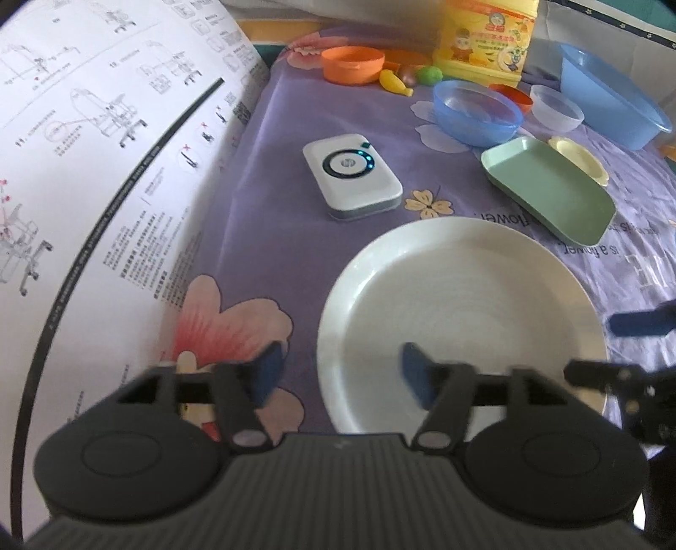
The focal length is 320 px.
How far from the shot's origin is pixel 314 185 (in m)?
0.258

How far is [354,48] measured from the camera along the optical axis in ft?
1.317

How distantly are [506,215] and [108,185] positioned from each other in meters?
0.333

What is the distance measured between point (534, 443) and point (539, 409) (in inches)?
0.54

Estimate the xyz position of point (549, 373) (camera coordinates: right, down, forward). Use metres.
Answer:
(0.133, 0.064, 0.160)

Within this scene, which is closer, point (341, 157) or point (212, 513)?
point (212, 513)

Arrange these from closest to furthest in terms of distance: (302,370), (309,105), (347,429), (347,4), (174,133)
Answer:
(347,429), (302,370), (174,133), (309,105), (347,4)

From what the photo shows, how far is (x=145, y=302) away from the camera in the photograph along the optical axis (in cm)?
20.3

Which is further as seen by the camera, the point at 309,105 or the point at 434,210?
the point at 309,105

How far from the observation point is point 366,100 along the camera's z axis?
0.349m

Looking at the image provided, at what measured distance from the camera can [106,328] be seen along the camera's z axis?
0.171 meters

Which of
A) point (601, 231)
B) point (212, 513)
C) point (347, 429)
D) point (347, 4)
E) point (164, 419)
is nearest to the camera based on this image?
point (212, 513)

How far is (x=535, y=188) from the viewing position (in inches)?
10.36

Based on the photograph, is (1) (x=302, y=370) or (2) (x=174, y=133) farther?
(2) (x=174, y=133)

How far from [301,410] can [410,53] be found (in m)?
0.533

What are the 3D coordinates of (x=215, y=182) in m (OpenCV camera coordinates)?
(-0.129, -0.092, 0.297)

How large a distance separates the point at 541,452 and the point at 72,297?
9.78 inches

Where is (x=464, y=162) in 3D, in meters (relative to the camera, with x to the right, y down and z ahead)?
(0.123, -0.109, 0.282)

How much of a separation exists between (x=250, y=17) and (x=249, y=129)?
0.341m

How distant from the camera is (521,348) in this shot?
17.3 centimetres

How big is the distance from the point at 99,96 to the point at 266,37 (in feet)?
1.334

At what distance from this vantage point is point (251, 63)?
1.486ft

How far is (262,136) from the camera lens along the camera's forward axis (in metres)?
0.303
